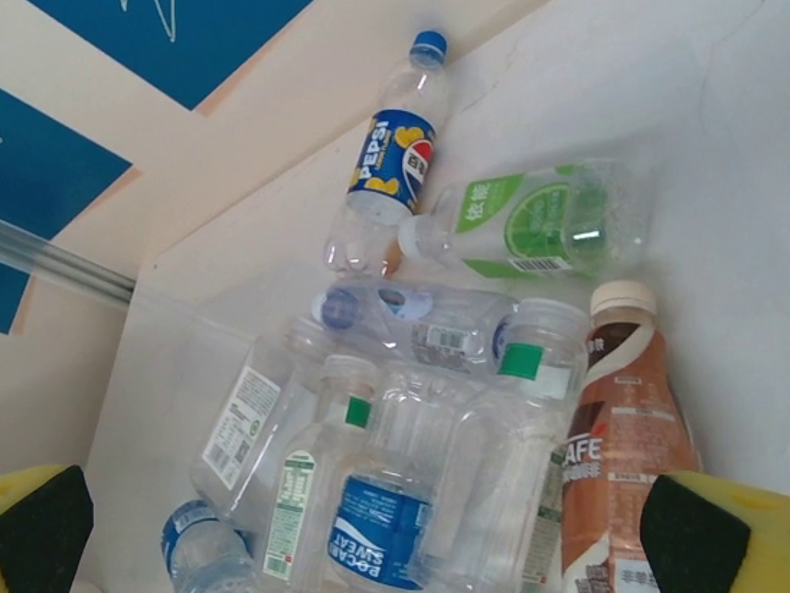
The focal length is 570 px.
Operator: Measuring horizontal pixel position from the image's left edge, is the brown bottle at <627, 435> farther from that edge than the blue-labelled bottle at <387, 179>?
A. no
B. yes
Robot: B
Operator: Stitching this image onto the right end of a panorama, would the brown bottle at <627, 435> sit nearer the stitch line than the far edge?
A. yes
B. no
Robot: B
Operator: Scanning this photo from bottom to top, which do you reach first, the brown bottle at <627, 435> or the blue-labelled bottle at <387, 179>?
A. the blue-labelled bottle
B. the brown bottle
Robot: B
